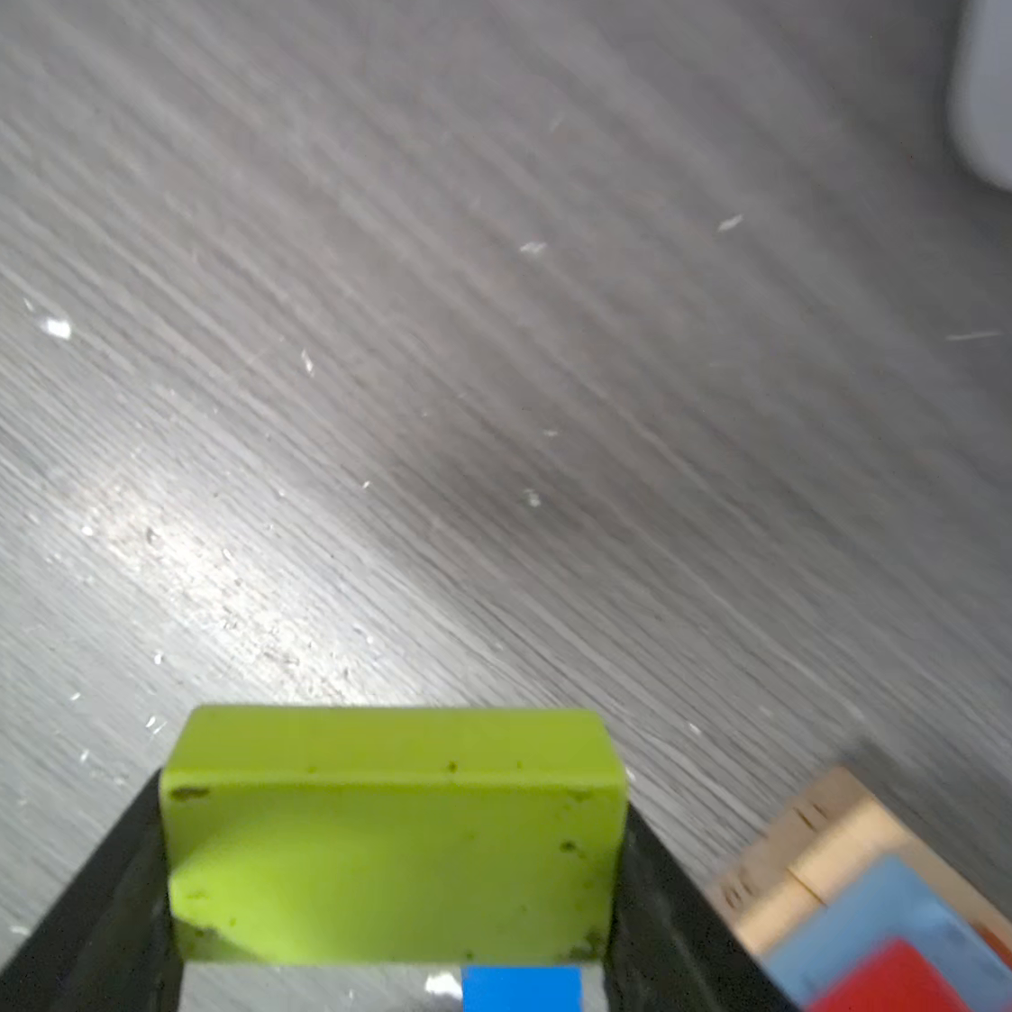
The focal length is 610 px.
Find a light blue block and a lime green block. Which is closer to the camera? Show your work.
Light blue block: pixel (888, 905), depth ≈ 13.0 cm
Lime green block: pixel (365, 834), depth ≈ 7.5 cm
Compare the depths: 7.5 < 13.0
Closer: lime green block
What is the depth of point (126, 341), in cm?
14.5
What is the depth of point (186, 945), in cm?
7.7
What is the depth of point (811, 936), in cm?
13.7
